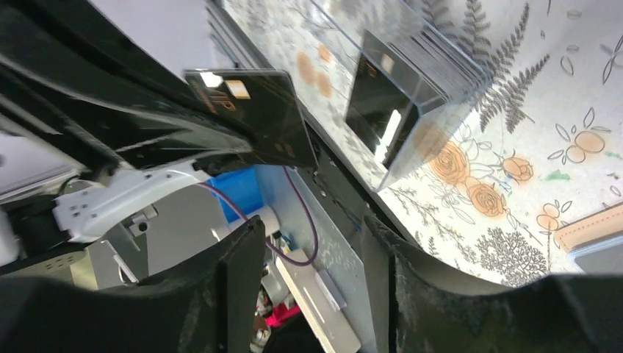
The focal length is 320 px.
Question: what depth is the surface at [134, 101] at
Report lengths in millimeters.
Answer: 161 millimeters or so.

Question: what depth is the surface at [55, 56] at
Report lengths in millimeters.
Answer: 141 millimeters or so.

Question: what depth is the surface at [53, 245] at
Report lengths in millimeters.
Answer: 403 millimeters or so.

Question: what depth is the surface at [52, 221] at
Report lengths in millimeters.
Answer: 410 millimeters or so.

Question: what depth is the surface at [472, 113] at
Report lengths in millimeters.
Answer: 216 millimeters or so.

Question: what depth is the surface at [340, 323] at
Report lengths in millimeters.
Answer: 682 millimeters or so.

